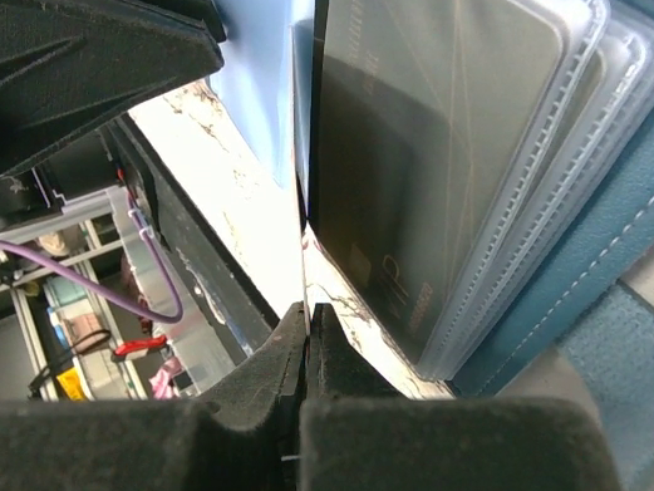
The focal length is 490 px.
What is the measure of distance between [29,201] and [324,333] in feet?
1.298

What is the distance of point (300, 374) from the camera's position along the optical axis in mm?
90

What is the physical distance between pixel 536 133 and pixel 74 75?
0.124m

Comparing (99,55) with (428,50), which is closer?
(428,50)

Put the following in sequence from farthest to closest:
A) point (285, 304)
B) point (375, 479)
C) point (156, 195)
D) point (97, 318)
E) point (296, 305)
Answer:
1. point (97, 318)
2. point (156, 195)
3. point (285, 304)
4. point (296, 305)
5. point (375, 479)

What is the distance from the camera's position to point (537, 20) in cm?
6.0

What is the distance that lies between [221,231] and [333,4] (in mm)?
205

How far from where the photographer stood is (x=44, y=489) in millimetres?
30

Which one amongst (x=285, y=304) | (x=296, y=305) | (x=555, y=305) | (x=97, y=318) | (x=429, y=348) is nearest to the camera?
(x=555, y=305)

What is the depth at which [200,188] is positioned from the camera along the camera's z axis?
0.291m

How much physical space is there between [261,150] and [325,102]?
0.193ft

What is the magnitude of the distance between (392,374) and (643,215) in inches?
4.38

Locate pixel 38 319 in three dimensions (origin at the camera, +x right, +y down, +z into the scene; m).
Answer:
(-1.504, 0.386, 2.564)

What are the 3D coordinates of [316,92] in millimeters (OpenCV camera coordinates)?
(-2, -35, 112)

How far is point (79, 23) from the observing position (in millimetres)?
124

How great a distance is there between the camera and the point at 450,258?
92 mm

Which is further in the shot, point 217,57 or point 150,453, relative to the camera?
point 217,57

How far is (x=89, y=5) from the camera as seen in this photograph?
123mm

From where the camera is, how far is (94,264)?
8.963 feet

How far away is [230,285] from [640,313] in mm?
276

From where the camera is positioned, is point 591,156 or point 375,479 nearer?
point 375,479

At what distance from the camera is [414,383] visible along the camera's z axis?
0.155 meters

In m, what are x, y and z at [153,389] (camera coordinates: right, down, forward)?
(-0.787, 0.657, 2.237)
